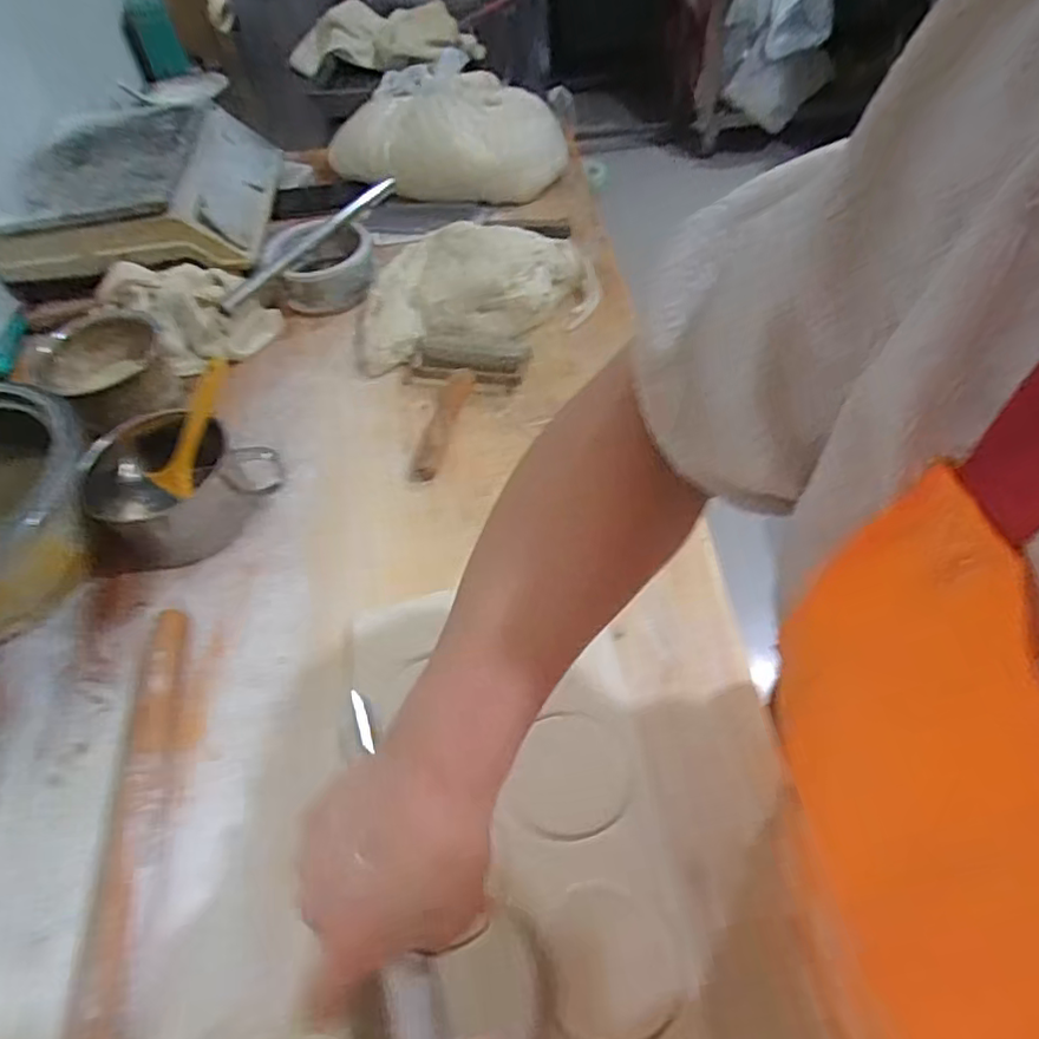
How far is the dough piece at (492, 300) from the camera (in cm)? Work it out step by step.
Opposite edges: (361, 307), (598, 292)
Physical size ≈ 28.6 cm
Apparent size = sqrt((598 - 361)^2 + (307 - 292)^2) = 237 px
Focal length ≈ 700 px
Distance = focal length * physical size / apparent size = 700 * 28.6 / 237 = 84.5 cm
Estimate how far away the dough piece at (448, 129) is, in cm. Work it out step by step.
Opposite edges: (327, 147), (568, 158)
Physical size ≈ 35.9 cm
Apparent size = sqrt((568 - 327)^2 + (158 - 147)^2) = 241 px
Distance = focal length * physical size / apparent size = 700 * 35.9 / 241 = 104.3 cm
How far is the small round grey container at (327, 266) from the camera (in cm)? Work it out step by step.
Opposite edges: (263, 257), (375, 257)
Physical size ≈ 14.5 cm
Apparent size = 375 - 263 = 112 px
Distance = focal length * physical size / apparent size = 700 * 14.5 / 112 = 90.6 cm
